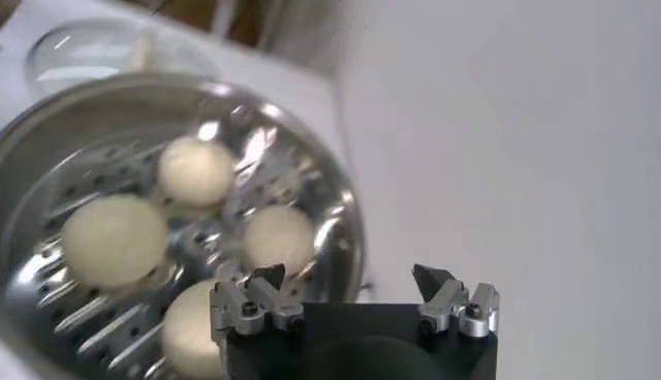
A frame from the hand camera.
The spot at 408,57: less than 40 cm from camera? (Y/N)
N
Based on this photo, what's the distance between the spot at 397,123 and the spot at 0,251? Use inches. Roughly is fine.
21 in
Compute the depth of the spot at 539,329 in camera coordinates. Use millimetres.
330 mm
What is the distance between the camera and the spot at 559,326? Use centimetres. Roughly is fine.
32 cm
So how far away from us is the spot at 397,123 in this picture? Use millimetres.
607 mm
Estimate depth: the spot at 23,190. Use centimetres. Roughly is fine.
28 cm
